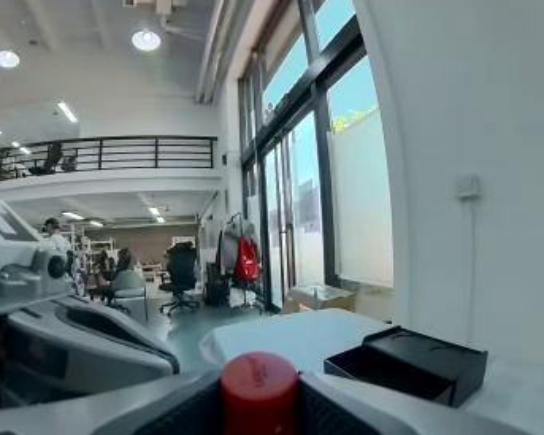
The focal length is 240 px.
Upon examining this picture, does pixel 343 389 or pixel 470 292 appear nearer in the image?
pixel 343 389

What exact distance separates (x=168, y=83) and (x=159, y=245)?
389.5 centimetres

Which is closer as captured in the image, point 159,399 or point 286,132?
point 159,399

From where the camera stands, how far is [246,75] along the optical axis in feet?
15.784

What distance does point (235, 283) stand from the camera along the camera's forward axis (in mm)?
3372

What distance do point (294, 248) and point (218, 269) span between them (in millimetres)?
1578

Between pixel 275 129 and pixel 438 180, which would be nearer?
pixel 438 180

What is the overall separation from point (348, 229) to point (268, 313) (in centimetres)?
197.6

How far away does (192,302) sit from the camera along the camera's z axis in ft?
12.781

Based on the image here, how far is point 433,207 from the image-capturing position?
909mm

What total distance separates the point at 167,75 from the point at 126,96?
1.073 metres

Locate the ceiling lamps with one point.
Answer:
(148, 40)

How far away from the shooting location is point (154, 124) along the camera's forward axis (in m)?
5.149

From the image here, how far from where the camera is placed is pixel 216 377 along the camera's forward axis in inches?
3.10

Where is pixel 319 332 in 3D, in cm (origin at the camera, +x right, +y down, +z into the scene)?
(17.2, 40.2, 77.0)

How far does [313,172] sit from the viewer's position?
2.453m

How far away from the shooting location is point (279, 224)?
3.152 meters

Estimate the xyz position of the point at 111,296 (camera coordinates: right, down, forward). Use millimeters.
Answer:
(-2522, 1159, 3161)
